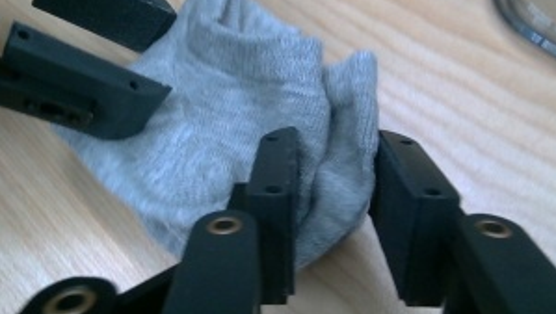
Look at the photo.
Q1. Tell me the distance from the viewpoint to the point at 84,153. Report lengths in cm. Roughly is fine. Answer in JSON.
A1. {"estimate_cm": 13}

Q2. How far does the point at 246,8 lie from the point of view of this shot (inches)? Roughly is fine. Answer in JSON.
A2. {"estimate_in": 6}

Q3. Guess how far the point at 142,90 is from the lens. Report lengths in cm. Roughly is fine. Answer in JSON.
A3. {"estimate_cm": 10}

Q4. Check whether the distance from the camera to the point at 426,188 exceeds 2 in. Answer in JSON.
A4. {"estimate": true}

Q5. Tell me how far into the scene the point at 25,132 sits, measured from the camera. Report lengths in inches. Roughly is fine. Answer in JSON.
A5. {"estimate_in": 6}

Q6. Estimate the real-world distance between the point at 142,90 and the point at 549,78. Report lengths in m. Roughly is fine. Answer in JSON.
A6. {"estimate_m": 0.14}

